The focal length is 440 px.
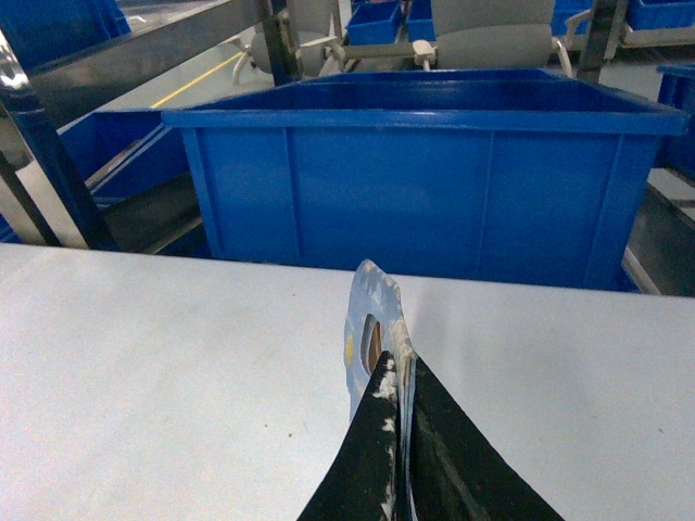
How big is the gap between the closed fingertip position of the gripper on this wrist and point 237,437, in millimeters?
218

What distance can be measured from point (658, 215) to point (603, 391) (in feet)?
1.078

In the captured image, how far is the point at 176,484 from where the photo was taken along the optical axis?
25.9cm

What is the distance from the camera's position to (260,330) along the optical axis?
0.356 meters

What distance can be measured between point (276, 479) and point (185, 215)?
0.519 metres

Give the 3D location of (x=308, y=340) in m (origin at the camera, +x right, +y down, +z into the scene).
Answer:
(-0.039, 0.055, 0.342)

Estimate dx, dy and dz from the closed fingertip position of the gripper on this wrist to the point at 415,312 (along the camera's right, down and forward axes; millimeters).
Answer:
(37, 12, 253)

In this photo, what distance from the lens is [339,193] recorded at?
0.432 meters

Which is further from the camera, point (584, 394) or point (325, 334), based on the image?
point (325, 334)

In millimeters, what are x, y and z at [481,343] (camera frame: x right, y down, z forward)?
(90, 55, 324)

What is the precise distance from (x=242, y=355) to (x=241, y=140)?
216 mm

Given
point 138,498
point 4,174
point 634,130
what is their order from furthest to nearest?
point 4,174, point 634,130, point 138,498

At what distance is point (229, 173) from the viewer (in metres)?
0.452

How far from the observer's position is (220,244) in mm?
497

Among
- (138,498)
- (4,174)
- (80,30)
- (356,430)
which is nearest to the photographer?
(356,430)

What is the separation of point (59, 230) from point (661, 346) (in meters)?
0.578

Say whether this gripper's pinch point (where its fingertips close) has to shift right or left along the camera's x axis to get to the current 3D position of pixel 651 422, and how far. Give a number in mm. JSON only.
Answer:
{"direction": "right", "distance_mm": 168}

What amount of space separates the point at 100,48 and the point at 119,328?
400mm

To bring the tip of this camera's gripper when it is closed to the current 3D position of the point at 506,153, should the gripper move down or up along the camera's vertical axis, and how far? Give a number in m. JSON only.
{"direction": "up", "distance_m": 0.122}

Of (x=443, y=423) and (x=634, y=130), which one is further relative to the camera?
(x=634, y=130)

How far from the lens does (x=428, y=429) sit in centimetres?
7.6

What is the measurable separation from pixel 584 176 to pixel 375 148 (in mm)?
181

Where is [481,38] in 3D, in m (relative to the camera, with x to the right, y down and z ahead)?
(0.414, -0.784, 1.474)

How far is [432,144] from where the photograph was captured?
384mm

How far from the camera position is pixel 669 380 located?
0.932ft

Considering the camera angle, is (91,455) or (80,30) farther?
(80,30)

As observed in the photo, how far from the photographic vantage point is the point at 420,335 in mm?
335
